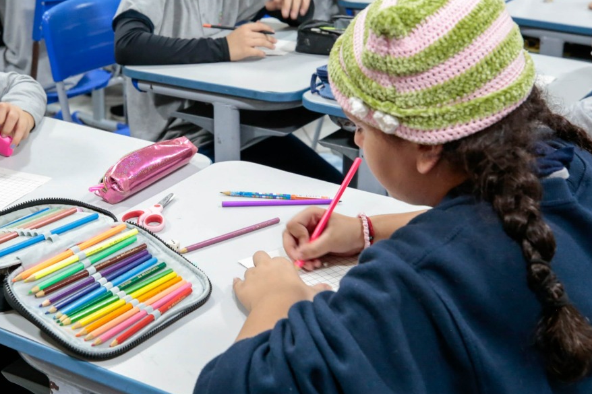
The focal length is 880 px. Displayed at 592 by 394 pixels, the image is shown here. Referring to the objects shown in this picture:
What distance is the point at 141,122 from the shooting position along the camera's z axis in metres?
2.46

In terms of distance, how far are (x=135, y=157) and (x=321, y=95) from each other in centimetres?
60

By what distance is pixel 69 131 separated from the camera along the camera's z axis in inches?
74.2

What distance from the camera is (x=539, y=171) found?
0.96m

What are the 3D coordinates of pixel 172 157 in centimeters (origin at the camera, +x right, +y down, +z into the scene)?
(-23, -7, 166)

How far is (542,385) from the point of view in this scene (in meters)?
0.91

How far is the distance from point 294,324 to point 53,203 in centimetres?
64

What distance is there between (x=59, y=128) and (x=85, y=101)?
2.41 m

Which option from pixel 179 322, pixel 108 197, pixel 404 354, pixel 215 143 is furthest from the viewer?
pixel 215 143

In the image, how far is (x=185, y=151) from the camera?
1.69 metres

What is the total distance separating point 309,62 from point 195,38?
31cm

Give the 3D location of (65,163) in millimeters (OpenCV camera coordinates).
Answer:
(-454, -65, 1712)

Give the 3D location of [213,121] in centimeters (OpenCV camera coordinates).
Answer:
(-22, -20, 229)

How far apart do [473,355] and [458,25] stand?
33 cm

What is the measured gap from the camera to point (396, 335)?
0.86m

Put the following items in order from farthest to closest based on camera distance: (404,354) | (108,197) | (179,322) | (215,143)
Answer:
(215,143)
(108,197)
(179,322)
(404,354)

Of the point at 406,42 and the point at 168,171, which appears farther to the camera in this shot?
the point at 168,171

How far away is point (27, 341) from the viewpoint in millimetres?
1124

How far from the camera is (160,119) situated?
245 cm

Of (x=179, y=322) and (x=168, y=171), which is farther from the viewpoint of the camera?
(x=168, y=171)

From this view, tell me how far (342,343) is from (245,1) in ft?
6.71

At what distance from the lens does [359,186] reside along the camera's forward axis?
2023mm

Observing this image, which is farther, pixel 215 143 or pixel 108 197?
pixel 215 143
